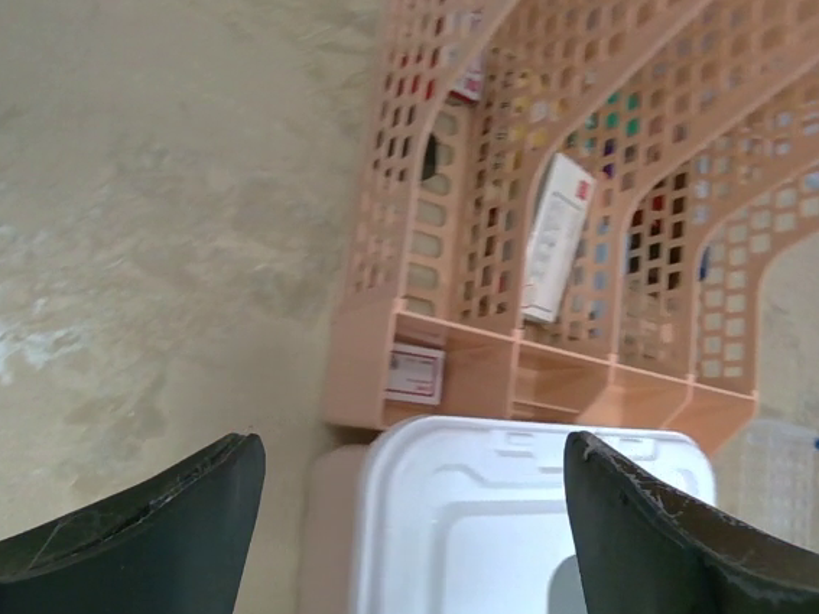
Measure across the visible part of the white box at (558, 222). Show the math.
Actual size ≈ 11.3 cm
Edge pixels: (530, 319), (576, 164)
Size in pixels = √((576 − 530)² + (319 − 164)²) = 162 px
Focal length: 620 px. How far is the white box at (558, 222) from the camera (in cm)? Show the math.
Distance from the camera = focal length × actual size / size in pixels = 620 × 11.3 / 162 = 43.2 cm
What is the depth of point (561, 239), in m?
0.440
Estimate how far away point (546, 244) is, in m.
0.429
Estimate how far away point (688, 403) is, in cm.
49.3
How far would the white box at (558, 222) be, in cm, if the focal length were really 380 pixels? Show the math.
Distance from the camera = focal length × actual size / size in pixels = 380 × 11.3 / 162 = 26.5 cm
